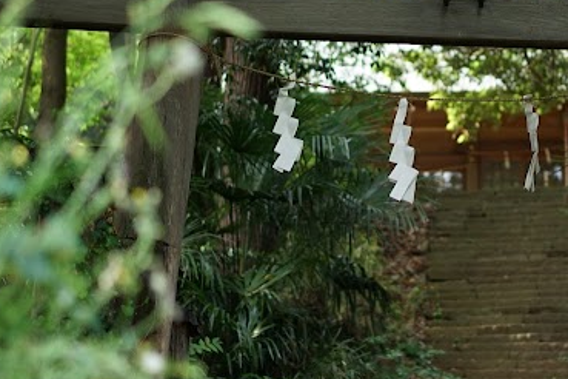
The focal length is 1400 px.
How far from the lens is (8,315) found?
188 cm

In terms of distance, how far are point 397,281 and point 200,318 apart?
153 inches

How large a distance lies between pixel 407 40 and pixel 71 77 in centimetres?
1139

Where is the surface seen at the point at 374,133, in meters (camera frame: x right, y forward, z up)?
(0.61, 9.45, 0.38)

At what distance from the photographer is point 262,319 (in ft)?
26.7

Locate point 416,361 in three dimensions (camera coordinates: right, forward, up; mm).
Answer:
(936, 9899, -1215)

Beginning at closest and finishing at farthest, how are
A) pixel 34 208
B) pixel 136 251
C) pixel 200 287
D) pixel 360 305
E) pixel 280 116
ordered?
pixel 136 251 < pixel 34 208 < pixel 280 116 < pixel 200 287 < pixel 360 305

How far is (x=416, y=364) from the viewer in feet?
32.2

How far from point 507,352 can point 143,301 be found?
554 cm

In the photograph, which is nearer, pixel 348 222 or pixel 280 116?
pixel 280 116

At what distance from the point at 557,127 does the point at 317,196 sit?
8704 millimetres

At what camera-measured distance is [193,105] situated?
5.32m

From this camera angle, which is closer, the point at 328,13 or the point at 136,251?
the point at 136,251

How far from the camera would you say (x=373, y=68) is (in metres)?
12.2

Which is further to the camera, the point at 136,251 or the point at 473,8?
the point at 473,8

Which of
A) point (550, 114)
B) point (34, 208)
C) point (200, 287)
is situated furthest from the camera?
point (550, 114)

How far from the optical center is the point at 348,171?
8940 millimetres

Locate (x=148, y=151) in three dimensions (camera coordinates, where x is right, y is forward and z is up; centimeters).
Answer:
(-50, 524, 14)

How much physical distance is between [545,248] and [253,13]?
23.3 ft

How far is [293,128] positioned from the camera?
654cm

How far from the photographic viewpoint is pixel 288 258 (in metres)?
8.66

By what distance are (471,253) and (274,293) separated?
4357mm

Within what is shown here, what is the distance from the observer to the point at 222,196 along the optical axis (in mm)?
8299
